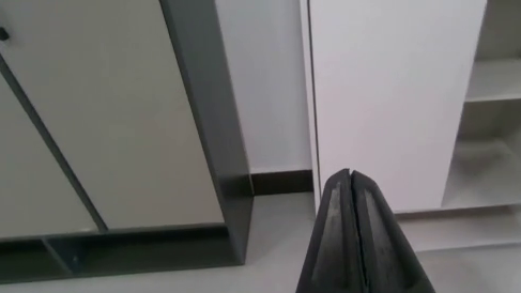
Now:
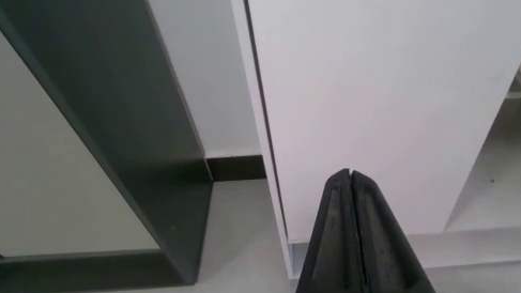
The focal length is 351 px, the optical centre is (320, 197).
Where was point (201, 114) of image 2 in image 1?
[251, 137]
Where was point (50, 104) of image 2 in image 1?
[188, 98]
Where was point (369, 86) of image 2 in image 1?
[382, 84]
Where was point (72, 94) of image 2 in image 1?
[197, 94]
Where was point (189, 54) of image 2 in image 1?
[249, 90]
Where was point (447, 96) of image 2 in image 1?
[431, 90]
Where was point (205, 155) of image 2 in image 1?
[250, 171]
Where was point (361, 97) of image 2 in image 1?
[377, 92]
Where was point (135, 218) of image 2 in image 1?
[216, 192]
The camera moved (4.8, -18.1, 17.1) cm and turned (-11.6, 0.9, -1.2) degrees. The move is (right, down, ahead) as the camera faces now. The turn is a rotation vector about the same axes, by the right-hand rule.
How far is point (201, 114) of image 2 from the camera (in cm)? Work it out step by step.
In image 1: (251, 137)
Lens distortion: small
Corrected for the turn = (251, 137) rotated by (11.6, -0.9, 1.2) degrees = (243, 58)
Disparity in y = 58 − 114 = -56 px
Pixels from centre = 58 − 197 = -139 px
Depth = (focal length × move down − pixels from centre × move ahead) ÷ disparity = (351 × (-18.1) − (-139) × 17.1) ÷ (-56) = (-6353.1 − (-2376.9)) ÷ (-56) = -3976.2 ÷ (-56) = 71.0 cm
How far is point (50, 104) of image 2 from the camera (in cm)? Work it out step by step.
In image 1: (188, 98)
Lens distortion: small
Corrected for the turn = (188, 98) rotated by (11.6, -0.9, 1.2) degrees = (173, 11)
Disparity in x = 173 − 50 = 123 px
Pixels from centre = 173 − 320 = -147 px
Depth = (focal length × move right − pixels from centre × move ahead) ÷ disparity = (351 × 4.8 − (-147) × 17.1) ÷ 123 = (1684.8 − (-2513.7)) ÷ 123 = 4198.5 ÷ 123 = 34.1 cm
